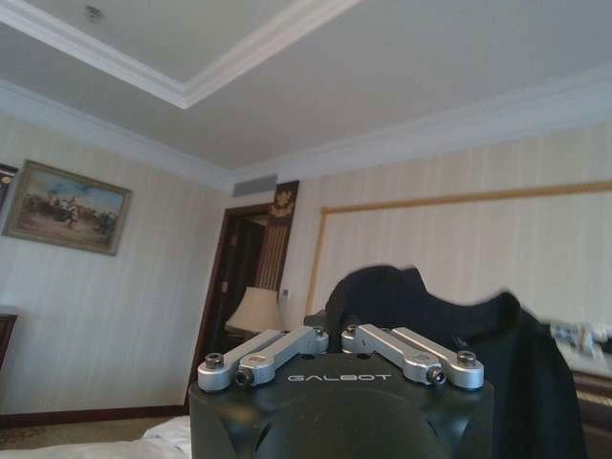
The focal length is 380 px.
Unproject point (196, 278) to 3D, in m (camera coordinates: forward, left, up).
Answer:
(3.819, 1.128, -0.442)

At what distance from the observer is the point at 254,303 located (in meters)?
2.675

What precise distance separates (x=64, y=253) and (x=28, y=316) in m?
0.530

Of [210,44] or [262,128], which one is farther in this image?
[262,128]

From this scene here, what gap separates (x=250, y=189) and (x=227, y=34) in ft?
6.025

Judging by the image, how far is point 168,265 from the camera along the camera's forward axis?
11.919 feet

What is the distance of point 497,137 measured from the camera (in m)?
2.011

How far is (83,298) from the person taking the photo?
3.142m

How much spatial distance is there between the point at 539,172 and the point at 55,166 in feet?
11.127

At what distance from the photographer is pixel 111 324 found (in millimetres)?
3279

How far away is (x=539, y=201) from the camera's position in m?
1.775

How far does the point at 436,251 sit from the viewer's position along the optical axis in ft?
6.889

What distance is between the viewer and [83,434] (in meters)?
2.889

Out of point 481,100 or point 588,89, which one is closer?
point 588,89

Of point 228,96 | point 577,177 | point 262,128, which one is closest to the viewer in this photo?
point 577,177

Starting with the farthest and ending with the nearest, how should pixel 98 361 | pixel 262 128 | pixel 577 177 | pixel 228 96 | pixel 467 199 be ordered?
pixel 98 361
pixel 262 128
pixel 228 96
pixel 467 199
pixel 577 177

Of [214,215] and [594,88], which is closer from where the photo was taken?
[594,88]

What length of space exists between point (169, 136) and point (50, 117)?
2.989 ft

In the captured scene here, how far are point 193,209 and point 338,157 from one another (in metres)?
1.696

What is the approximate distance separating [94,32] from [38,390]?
8.696ft

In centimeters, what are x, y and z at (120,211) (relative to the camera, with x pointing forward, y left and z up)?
(334.1, 166.5, 20.9)

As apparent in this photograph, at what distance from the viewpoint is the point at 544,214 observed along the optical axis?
5.730ft

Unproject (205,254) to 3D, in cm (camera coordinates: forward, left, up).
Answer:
(388.8, 105.9, -20.3)
